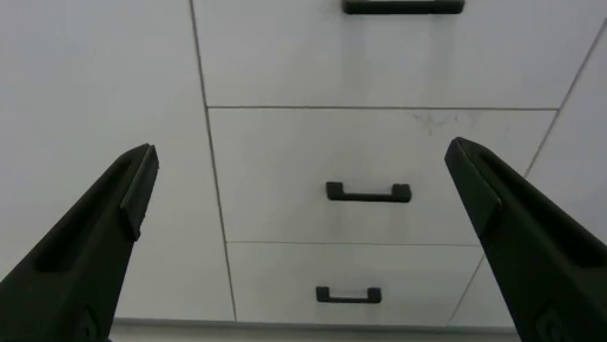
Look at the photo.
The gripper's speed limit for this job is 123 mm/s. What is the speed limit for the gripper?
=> 123 mm/s
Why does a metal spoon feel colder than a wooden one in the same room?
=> Metal conducts heat away from your hand faster than wood does.
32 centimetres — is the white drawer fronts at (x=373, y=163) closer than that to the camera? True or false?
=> False
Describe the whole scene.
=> A plain white unit with drawers fills the view, with dark bar handles in a column down the middle. Thin lines separate the fronts and the panels on either side. Two dark gripper fingers reach in from the left and right edges.
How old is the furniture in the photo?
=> The photo can't tell.
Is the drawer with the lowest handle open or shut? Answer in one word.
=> Shut
